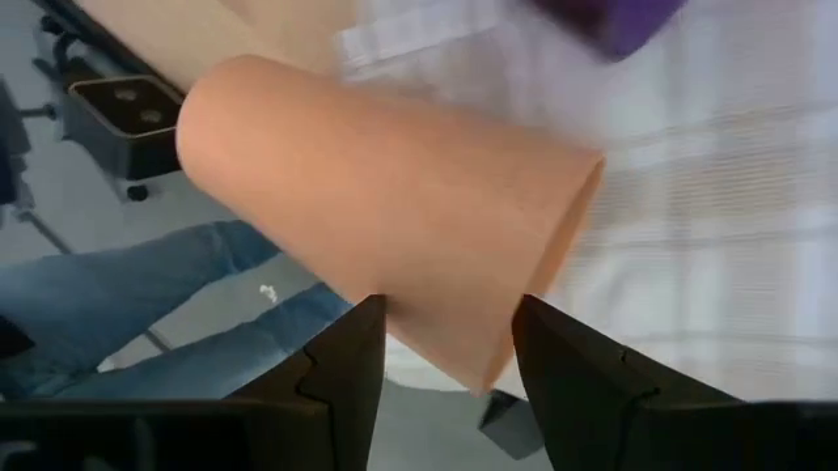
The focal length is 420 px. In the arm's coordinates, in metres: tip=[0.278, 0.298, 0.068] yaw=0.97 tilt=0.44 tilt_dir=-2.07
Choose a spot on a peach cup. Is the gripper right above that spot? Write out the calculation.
Peach cup: at (380, 229)
Where the gripper would land: (456, 310)
Error right in the picture: about -0.022 m
Error up in the picture: about 0.019 m
Picture right, in the arm's axes = (cos(yaw), sin(yaw)) = (cos(0.97), sin(0.97)) = (0.565, 0.825)
Picture up, in the arm's axes = (-sin(yaw), cos(yaw)) = (-0.825, 0.565)
Move = error right * picture right + error up * picture up = -0.022 * (0.565, 0.825) + 0.019 * (-0.825, 0.565) = (-0.028, -0.007) m
Goal = tip + move = (0.278, 0.298) + (-0.028, -0.007) = (0.250, 0.291) m
Distance to move = sqrt((-0.028)^2 + (-0.007)^2) = 0.029 m
Lined up (within 0.02 m)? 0.029 >= 0.02, so no
